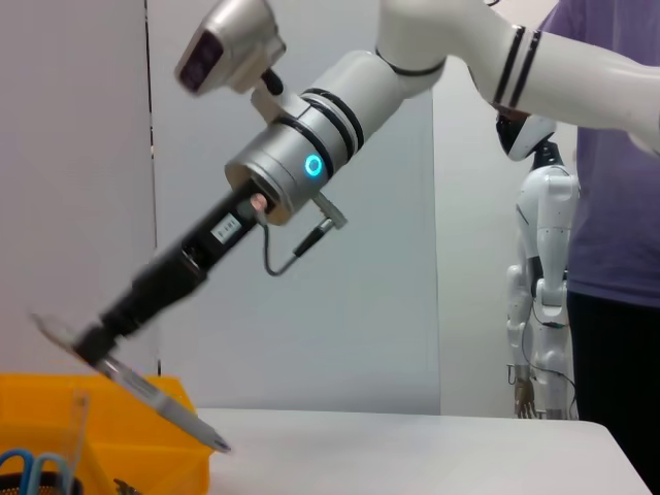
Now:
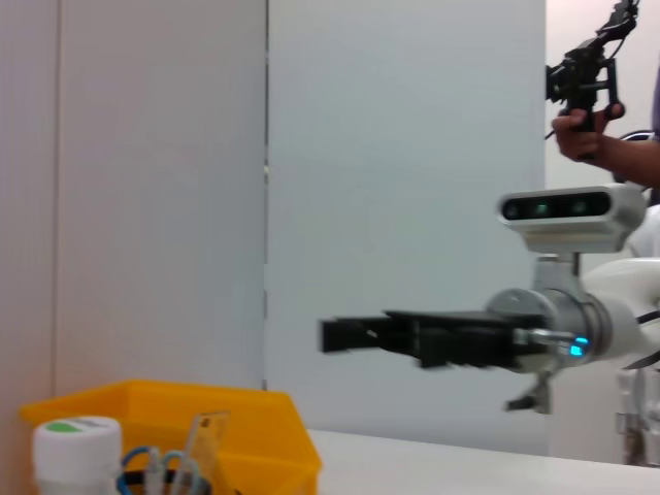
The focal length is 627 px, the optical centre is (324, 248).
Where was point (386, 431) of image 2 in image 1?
[288, 404]
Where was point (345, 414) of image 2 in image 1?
[247, 390]
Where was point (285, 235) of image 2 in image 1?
[174, 212]
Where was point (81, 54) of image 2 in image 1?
out of view
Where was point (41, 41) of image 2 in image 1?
out of view
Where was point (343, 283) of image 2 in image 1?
[239, 258]
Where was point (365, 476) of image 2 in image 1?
[267, 452]
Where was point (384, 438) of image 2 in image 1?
[286, 411]
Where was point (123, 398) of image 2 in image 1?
out of view
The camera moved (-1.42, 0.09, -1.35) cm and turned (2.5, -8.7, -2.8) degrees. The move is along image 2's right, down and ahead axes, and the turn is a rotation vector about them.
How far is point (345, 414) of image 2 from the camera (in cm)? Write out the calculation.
In image 1: (247, 390)
Lens distortion: small
With the camera's turn undone = (247, 390) rotated by (-2.5, 8.7, 2.8) degrees = (335, 416)
Shift in x = 335 - 345 = -10 px
Pixels from centre = 335 - 324 = 11 px
Depth = (focal length · move right - pixels from centre · move ahead) / shift = (627 · (-1.42) - 11 · (-1.35)) / (-10) = (-890.34 - (-14.85)) / (-10) = -875.49 / (-10) = 87.5 cm
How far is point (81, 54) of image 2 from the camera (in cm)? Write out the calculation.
In image 1: out of view, so can't triangulate
Depth ≈ 61.4 cm
